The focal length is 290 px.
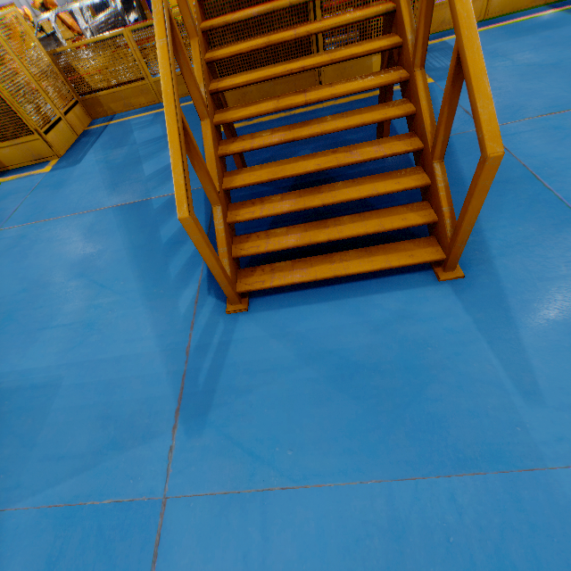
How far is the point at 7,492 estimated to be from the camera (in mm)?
2307

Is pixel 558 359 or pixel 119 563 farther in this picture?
pixel 558 359

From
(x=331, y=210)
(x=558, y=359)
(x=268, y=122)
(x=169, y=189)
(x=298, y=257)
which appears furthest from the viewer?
(x=268, y=122)

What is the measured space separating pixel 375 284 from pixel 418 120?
161cm

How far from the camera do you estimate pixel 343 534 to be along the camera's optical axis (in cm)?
177

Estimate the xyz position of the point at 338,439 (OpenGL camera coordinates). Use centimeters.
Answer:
(39, -112, -209)

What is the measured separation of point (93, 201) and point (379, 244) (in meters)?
4.87

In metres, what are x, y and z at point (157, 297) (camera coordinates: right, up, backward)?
(-1.48, -0.14, -3.29)

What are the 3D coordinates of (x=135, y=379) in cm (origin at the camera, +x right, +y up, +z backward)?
(-143, -89, -271)

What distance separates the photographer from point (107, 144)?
21.2 feet

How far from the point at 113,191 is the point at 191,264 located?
9.20 ft

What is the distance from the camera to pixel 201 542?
6.18 feet

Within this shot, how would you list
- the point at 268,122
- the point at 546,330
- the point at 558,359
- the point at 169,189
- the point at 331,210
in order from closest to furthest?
the point at 558,359 → the point at 546,330 → the point at 331,210 → the point at 169,189 → the point at 268,122

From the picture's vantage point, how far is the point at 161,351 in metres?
2.84

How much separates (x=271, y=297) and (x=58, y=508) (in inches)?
93.3

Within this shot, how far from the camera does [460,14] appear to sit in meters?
1.89

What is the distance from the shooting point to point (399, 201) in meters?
3.49

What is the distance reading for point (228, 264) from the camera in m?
2.78

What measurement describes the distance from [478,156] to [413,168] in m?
1.58

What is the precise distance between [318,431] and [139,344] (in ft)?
6.49

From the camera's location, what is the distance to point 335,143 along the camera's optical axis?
459 cm

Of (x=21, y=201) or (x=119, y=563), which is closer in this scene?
(x=119, y=563)

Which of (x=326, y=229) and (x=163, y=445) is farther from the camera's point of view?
(x=326, y=229)
